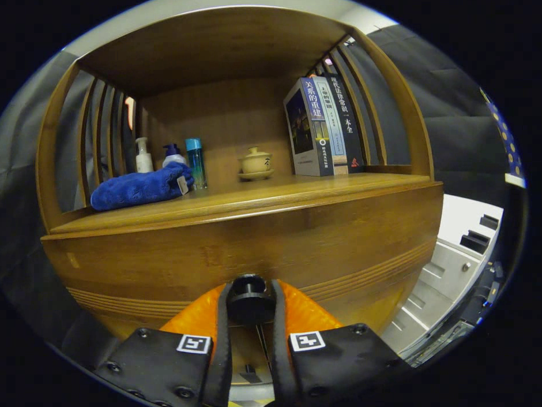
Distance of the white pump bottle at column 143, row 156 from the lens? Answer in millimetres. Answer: 431
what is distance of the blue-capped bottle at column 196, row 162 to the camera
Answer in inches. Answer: 18.1
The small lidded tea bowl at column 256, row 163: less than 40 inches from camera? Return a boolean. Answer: True
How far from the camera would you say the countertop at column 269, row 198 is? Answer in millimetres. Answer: 168
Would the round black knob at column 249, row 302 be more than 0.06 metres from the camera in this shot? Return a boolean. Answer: True
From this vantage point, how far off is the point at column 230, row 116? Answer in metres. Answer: 0.507
